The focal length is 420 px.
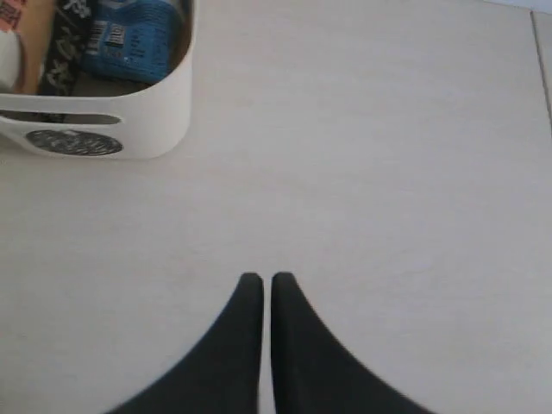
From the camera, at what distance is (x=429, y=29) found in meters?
0.474

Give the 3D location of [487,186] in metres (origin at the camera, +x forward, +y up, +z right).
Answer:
(0.432, 0.002, 0.215)

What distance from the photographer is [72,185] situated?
0.376 m

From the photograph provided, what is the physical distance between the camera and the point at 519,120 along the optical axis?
459 millimetres

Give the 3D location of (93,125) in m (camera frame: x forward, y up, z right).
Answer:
(0.296, 0.044, -0.125)

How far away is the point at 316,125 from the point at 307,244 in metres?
0.120

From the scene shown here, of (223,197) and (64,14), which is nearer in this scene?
(64,14)

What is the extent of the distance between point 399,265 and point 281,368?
337mm

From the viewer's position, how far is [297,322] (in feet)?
0.291

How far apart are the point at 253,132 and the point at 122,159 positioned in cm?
12.3

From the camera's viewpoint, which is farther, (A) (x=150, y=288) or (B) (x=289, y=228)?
(B) (x=289, y=228)

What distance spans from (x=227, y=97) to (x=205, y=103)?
2.2 cm

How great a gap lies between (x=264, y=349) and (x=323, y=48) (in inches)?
15.65

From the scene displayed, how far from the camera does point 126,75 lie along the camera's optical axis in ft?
1.154

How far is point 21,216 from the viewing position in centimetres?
36.4

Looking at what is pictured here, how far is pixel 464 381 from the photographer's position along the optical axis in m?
0.376

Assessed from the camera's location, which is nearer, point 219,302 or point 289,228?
point 219,302

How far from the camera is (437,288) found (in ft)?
1.298

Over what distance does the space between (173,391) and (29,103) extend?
0.783 ft

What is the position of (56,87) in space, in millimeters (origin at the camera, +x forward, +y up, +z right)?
(324, 77, -165)

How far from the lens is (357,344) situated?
14.67 inches

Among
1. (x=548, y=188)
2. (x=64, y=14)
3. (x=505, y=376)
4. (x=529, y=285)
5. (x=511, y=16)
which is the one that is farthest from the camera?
(x=511, y=16)

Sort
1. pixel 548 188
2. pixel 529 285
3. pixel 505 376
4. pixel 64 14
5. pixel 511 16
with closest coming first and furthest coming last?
pixel 64 14 < pixel 505 376 < pixel 529 285 < pixel 548 188 < pixel 511 16
